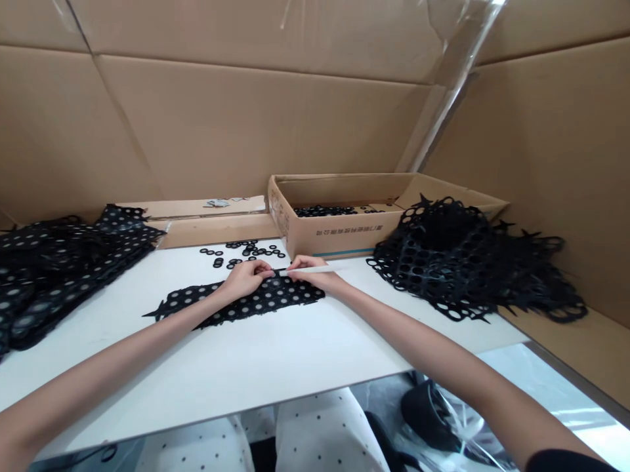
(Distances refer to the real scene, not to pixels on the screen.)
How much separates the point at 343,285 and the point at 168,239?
17.93 inches

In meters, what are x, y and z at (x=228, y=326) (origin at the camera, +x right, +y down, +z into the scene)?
(-0.135, 0.188, 0.309)

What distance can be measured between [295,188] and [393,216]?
31.2 centimetres

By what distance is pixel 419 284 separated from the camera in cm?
41.4

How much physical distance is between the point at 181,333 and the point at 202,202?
23.33 inches

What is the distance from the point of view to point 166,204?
65.7cm

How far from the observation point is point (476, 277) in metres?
0.40

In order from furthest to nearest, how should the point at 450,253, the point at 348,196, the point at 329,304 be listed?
the point at 348,196 → the point at 450,253 → the point at 329,304

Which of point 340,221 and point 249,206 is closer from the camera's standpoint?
point 340,221

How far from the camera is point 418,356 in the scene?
285 mm

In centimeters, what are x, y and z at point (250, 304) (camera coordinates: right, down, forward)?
(-11.5, 16.0, 35.3)

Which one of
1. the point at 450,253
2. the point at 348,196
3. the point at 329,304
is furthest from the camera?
the point at 348,196

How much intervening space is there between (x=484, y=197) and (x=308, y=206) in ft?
1.47

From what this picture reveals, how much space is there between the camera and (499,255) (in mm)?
424

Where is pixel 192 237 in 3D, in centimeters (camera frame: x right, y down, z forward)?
(-32.2, 0.7, 50.5)

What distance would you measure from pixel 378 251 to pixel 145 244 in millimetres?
538

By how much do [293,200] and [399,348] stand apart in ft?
1.70

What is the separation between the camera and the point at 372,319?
0.33 metres

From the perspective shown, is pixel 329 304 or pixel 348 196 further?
pixel 348 196

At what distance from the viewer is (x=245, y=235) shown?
54.3cm

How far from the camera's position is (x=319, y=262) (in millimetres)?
387

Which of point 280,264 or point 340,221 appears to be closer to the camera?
point 340,221

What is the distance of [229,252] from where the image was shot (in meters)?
0.47
